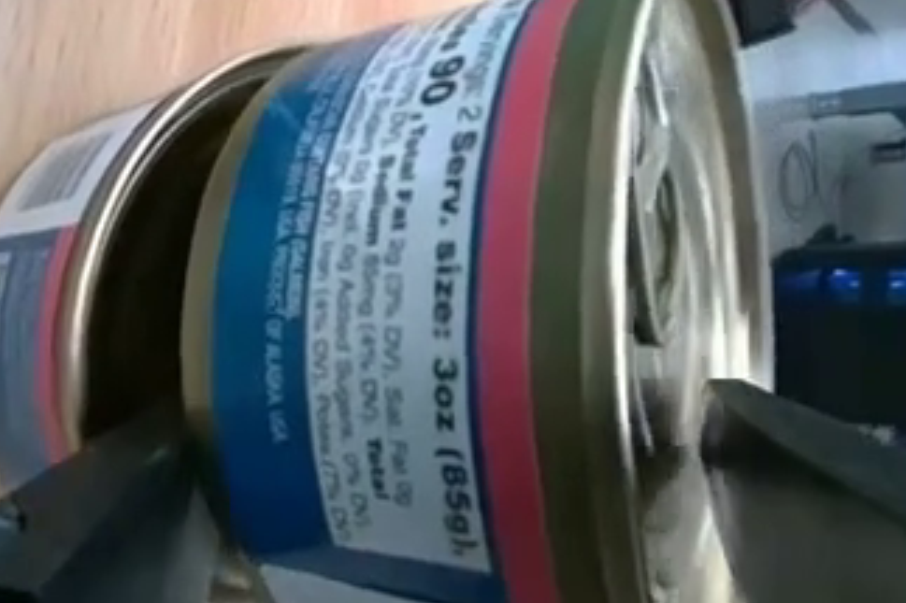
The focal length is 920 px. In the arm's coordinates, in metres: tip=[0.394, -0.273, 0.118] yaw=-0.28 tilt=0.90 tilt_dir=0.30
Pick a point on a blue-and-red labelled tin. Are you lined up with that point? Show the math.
Blue-and-red labelled tin: at (394, 335)
Spot straight below the gripper: (451, 431)
Gap right in the picture: about -0.023 m
Gap up in the picture: about 0.010 m
Picture right, in the arm's axes = (cos(yaw), sin(yaw)) = (cos(-0.28), sin(-0.28)) = (0.961, -0.276)
Picture up, in the arm's axes = (-sin(yaw), cos(yaw)) = (0.276, 0.961)
Move = gap right * picture right + gap up * picture up = -0.023 * (0.961, -0.276) + 0.010 * (0.276, 0.961) = (-0.019, 0.016) m
New position = tip + move = (0.394, -0.273) + (-0.019, 0.016) = (0.375, -0.257) m
Length of the move = sqrt((-0.019)^2 + 0.016^2) = 0.025 m
Lined up (within 0.02 m)? 0.025 >= 0.02, so no
